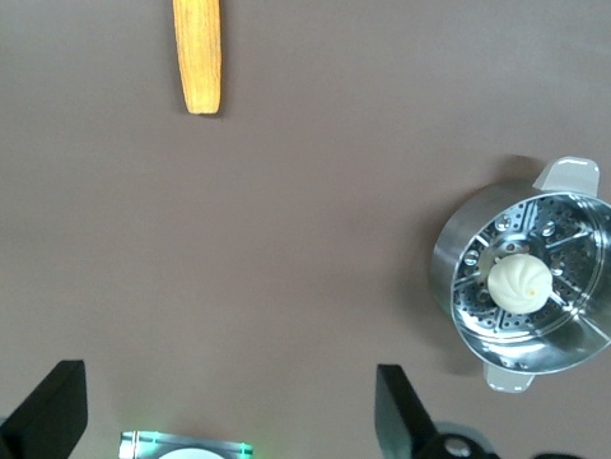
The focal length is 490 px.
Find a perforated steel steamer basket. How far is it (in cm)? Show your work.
Position in the image: (554, 219)
Edge pixels: (490, 188), (591, 356)
Span in the image = √((591 − 490)² + (356 − 188)²) = 196 px
Actual span ≈ 25.1 cm
Distance = focal length × actual span / span in the image = 490 × 25.1 / 196 = 62.8 cm
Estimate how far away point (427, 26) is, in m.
0.585
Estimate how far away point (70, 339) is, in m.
0.686
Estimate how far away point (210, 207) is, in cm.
64.0
